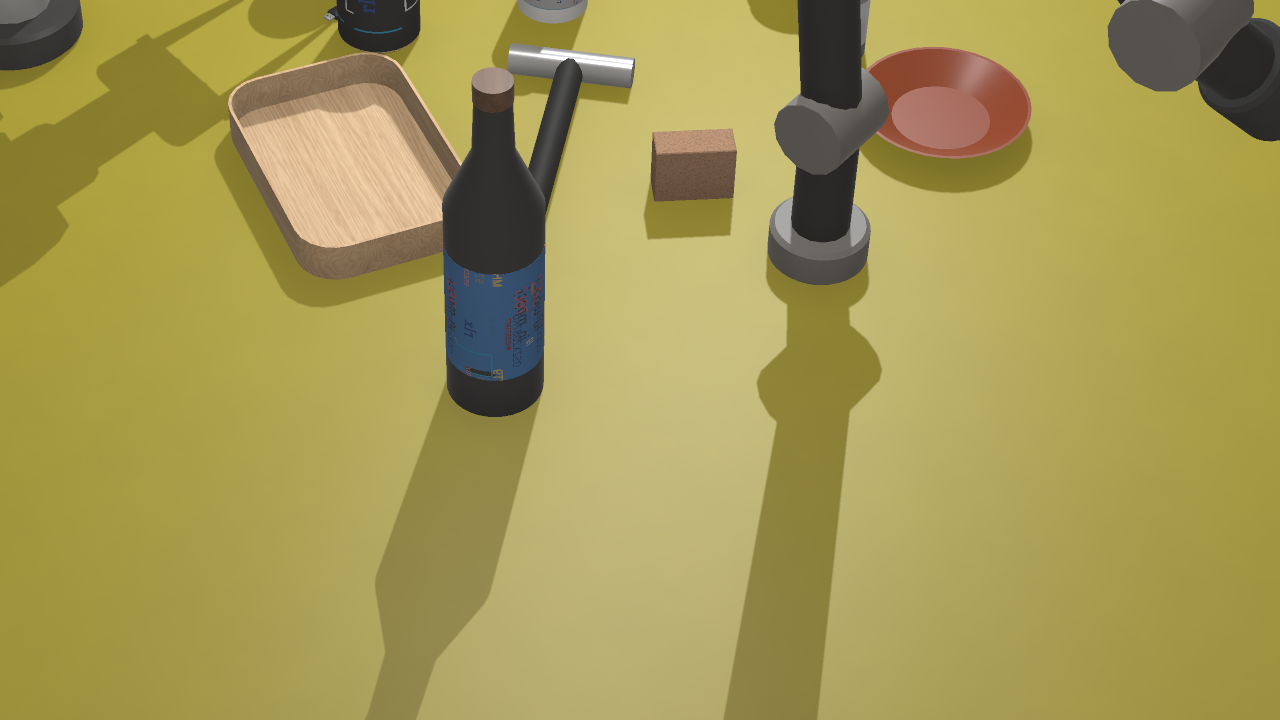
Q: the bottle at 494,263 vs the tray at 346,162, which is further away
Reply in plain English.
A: Between the bottle at 494,263 and the tray at 346,162, the object deeper in the scene is the tray.
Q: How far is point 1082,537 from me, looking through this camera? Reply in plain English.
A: From where the picture was taken, point 1082,537 is about 6.5 ft away.
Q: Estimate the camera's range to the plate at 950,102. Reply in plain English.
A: Measured from the camera, the plate at 950,102 is 7.6 ft away.
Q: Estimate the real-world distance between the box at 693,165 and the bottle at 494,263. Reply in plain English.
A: Measured point to point, the box at 693,165 and the bottle at 494,263 are 1.1 ft apart.
